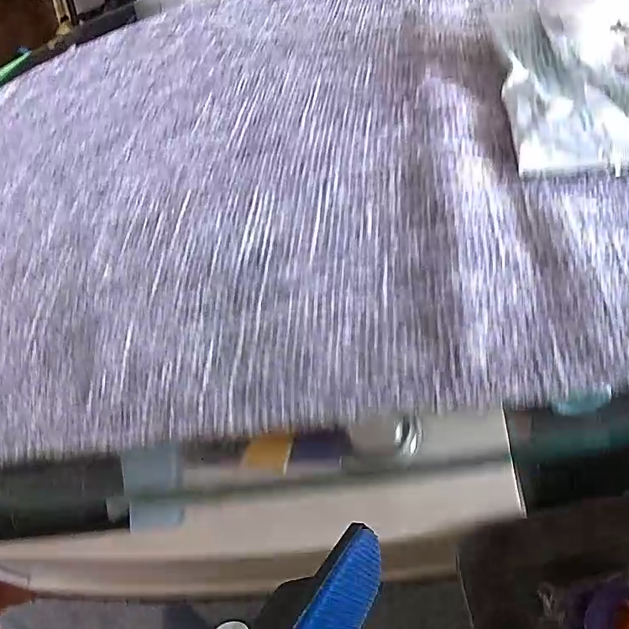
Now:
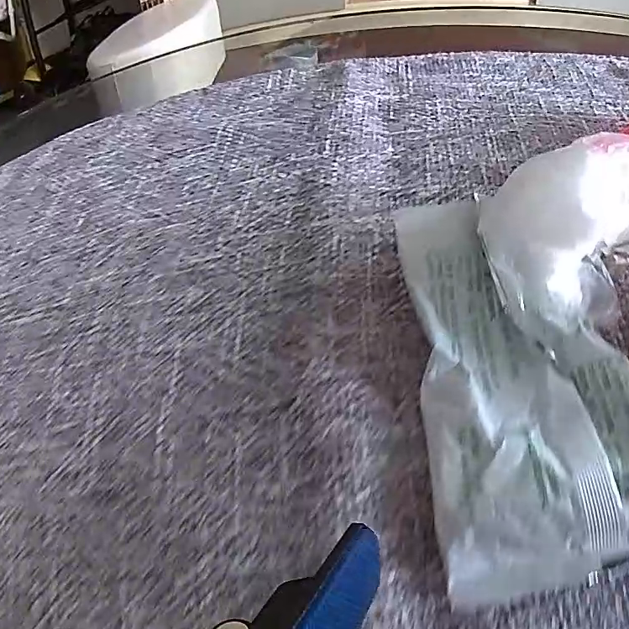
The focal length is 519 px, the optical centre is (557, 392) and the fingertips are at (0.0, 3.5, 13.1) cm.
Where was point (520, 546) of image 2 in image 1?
[569, 149]
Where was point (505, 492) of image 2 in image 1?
[560, 121]
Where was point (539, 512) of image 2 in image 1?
[581, 131]
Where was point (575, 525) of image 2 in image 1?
[605, 141]
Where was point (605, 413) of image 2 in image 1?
[622, 102]
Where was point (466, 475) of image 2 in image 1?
[533, 115]
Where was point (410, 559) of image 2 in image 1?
[493, 156]
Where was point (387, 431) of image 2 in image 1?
[479, 106]
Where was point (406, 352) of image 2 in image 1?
[489, 81]
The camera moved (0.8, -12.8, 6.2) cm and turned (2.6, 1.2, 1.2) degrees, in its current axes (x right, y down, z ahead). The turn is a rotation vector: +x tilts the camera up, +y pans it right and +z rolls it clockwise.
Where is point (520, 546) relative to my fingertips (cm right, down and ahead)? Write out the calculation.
In image 1: (569, 149)
Lens distortion: too large to triangulate
Depth by eye ~ 13.4 cm
Right of the camera = (x - centre x) * depth / focal length = (520 - 557) * 13.4 / 519 = -1.0 cm
Down from the camera = (y - centre y) * depth / focal length = (546 - 392) * 13.4 / 519 = 4.0 cm
Offset = (right, down, depth) - fingertips = (-1.0, 4.0, 13.4) - (0.0, 3.5, 13.1) = (-1.0, 0.5, 0.3) cm
Between the fingers? yes
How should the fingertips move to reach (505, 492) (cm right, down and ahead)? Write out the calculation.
In image 1: (560, 121)
Lens distortion: too large to triangulate
Depth by eye ~ 13.5 cm
Right of the camera = (x - centre x) * depth / focal length = (505 - 557) * 13.5 / 519 = -1.4 cm
Down from the camera = (y - centre y) * depth / focal length = (492 - 392) * 13.5 / 519 = 2.6 cm
Offset = (right, down, depth) - fingertips = (-1.4, 2.6, 13.5) - (0.0, 3.5, 13.1) = (-1.4, -0.9, 0.4) cm
Between the fingers? maybe
